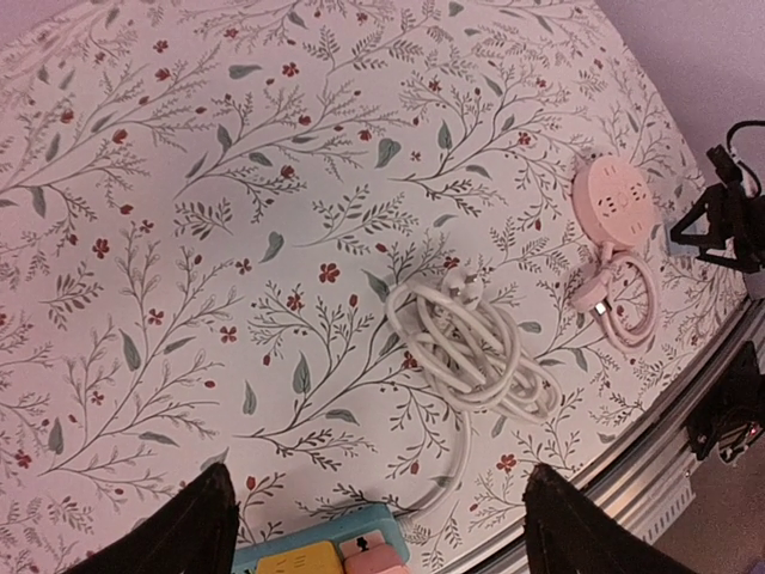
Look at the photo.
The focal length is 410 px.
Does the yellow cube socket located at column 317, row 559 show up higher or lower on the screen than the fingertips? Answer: Lower
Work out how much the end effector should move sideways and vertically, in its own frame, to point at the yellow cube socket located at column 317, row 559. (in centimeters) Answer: Left 4.3cm, down 18.2cm
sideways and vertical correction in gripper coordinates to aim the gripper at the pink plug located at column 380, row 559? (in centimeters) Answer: Right 0.1cm, down 19.4cm
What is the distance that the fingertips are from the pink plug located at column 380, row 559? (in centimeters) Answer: 20.8cm
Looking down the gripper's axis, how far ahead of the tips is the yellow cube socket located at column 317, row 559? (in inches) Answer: 2.7in
